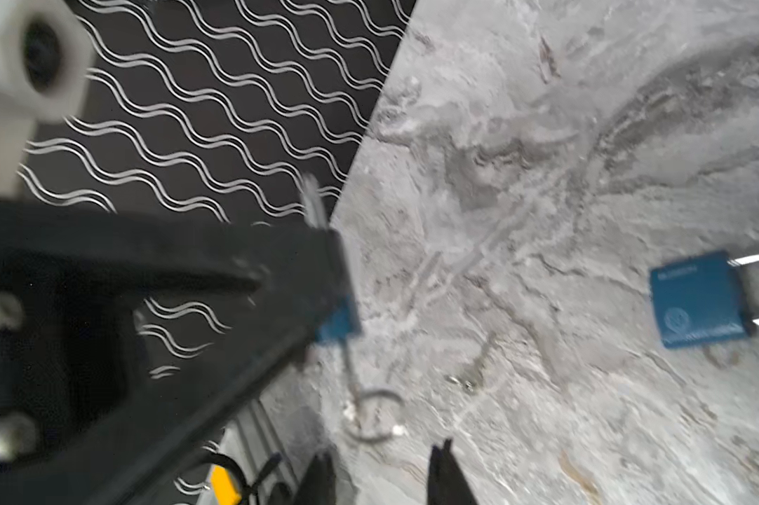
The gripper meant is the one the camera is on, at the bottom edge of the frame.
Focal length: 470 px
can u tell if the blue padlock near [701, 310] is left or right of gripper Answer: Right, I think.
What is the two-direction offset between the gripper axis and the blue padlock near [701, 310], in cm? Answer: You'd move 14.5cm to the right and 4.5cm down.
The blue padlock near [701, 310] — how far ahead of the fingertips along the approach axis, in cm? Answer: The blue padlock near [701, 310]: 10.5cm.
